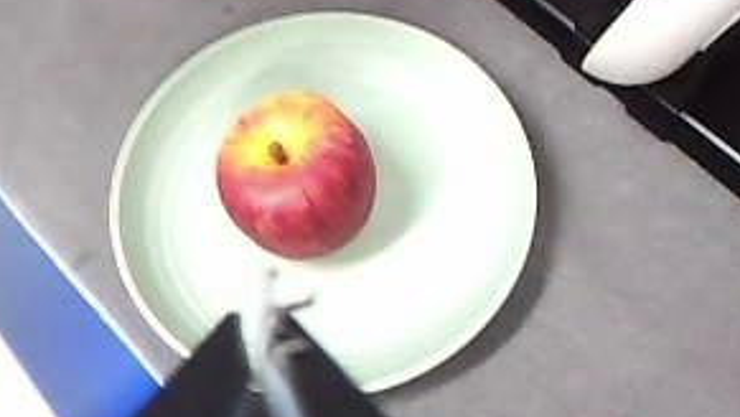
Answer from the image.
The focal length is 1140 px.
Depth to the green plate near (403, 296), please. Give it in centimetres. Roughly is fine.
52 cm
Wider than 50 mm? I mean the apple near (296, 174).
Yes
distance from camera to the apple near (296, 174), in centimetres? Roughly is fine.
50 cm
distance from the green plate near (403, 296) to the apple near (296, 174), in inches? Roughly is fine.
3 in
